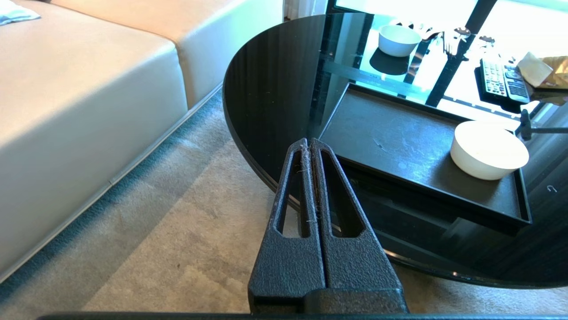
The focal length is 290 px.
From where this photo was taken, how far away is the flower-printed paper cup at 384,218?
not in this picture
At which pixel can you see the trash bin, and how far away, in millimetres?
can't see any trash bin
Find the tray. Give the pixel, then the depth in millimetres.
390,133, 571 millimetres
